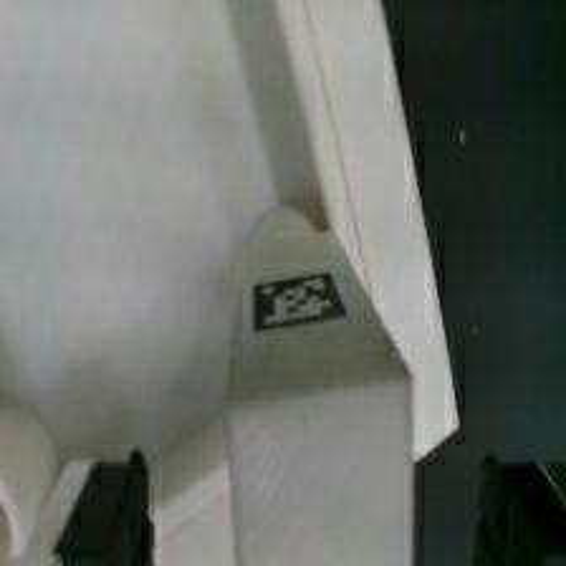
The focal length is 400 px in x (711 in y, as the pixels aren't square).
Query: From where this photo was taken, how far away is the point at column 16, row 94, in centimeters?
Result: About 13.7 cm.
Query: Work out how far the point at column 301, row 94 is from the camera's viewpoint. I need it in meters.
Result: About 0.125 m.
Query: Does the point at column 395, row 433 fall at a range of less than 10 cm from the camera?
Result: Yes.
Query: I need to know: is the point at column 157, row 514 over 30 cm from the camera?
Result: No.
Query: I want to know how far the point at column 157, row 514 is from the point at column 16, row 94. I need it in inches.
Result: About 3.7 in.
